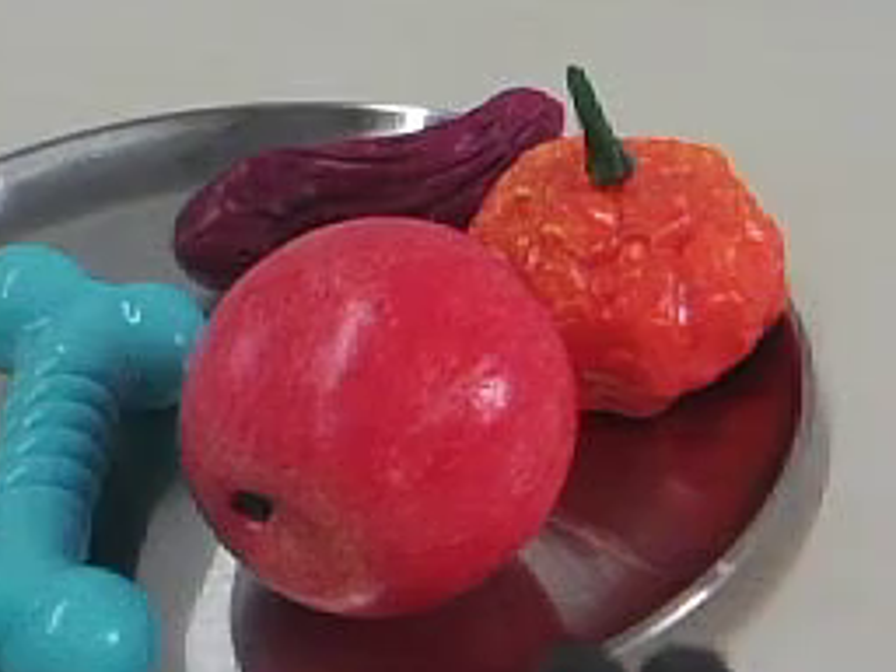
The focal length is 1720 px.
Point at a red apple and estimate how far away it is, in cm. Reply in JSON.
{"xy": [379, 393], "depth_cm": 32.7}
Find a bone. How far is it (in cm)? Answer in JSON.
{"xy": [1, 600], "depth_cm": 33.4}
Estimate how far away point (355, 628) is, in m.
0.364
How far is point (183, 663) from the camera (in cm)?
35.5
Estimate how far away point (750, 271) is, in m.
0.421
